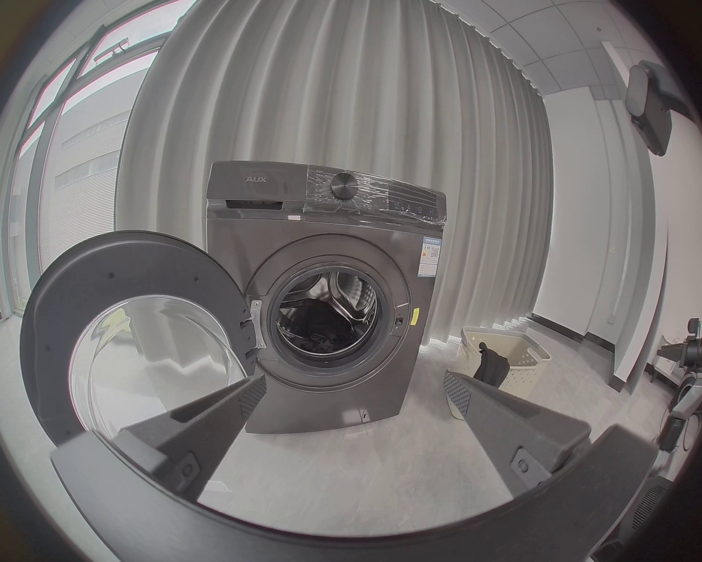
The range from the camera to the grey washing machine located at [328, 218] is 15.6 inches.
Relative to the camera, the black garment located at [492, 364] sits at a depth of 20.1 inches.
Measured from the camera, the spot at pixel [446, 285] is 44.7 inches away.
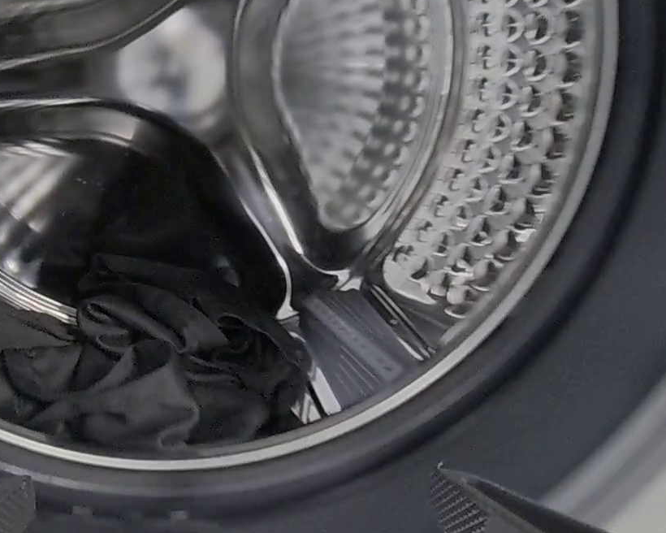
The range from the camera to the crumpled dark garment located at [140, 374] is 6.8 inches.
Relative to the camera, the spot at pixel [228, 467] sits at a depth of 6.5 inches.
Measured from the camera, the spot at pixel [218, 54] is 10.7 inches away.
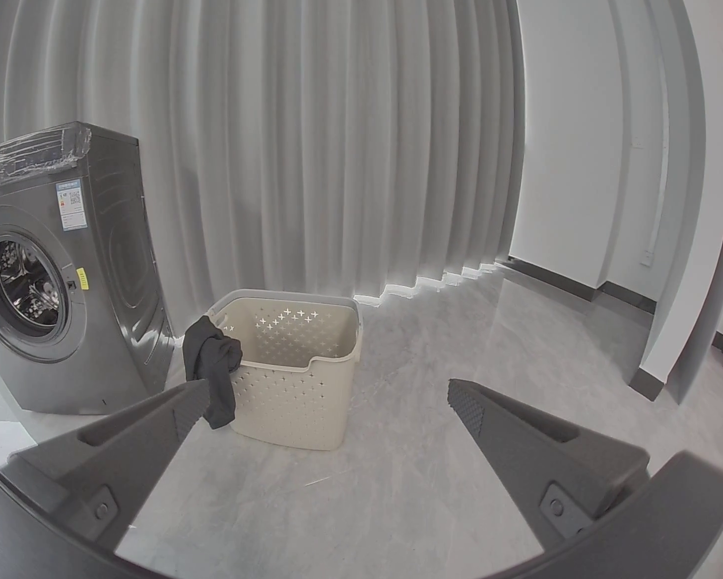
The range from the camera to the grey marble-look tiled floor located at [447, 350] is 41.6 inches.
Relative to the camera, the dark garment located at [212, 362] sits at a depth of 18.0 inches.
Measured from the camera, the cream perforated laundry basket located at [297, 388] is 20.6 inches away.
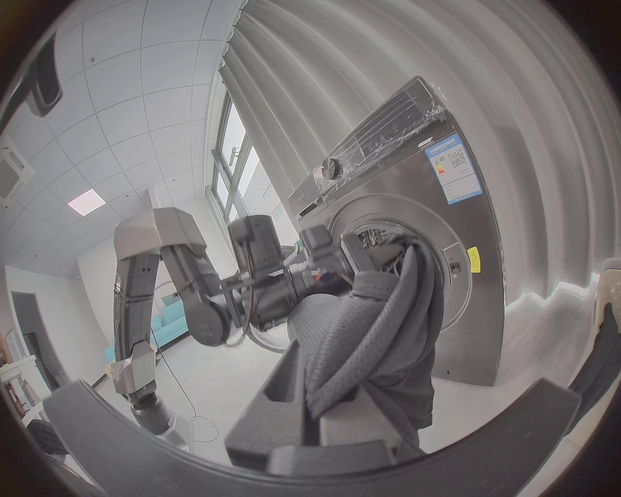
The range from the camera to the spot at pixel [262, 109] is 41.3 inches.
Relative to the camera, the spot at pixel [437, 381] sits at a depth of 16.1 inches.
Measured from the camera, the spot at pixel [209, 173] is 123.0 inches away.
